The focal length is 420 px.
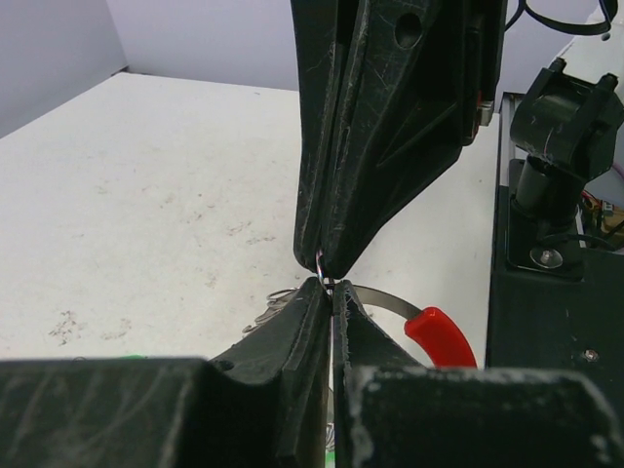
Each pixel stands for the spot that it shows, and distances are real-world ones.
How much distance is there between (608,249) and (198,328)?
40.8cm

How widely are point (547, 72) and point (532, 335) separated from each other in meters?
0.230

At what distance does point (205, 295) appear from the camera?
396 mm

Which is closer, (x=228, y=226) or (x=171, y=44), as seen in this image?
(x=228, y=226)

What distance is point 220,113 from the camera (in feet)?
2.235

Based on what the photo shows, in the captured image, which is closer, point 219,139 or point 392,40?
point 392,40

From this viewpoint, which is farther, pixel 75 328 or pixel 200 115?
pixel 200 115

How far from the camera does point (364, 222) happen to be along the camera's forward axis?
0.141m

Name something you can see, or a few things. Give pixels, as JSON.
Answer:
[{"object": "keyring", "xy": [433, 334]}]

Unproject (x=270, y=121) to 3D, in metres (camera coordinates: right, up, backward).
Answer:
(-0.062, 0.172, -0.653)

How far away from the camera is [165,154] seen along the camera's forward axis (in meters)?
0.594

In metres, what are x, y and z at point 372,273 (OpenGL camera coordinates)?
(0.059, -0.038, -0.404)

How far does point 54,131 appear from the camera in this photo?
662 mm

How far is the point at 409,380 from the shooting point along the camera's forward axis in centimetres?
3.2

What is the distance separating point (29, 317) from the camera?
1.284 ft

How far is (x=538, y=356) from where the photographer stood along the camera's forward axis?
0.322 m

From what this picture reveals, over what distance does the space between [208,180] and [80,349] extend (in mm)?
248
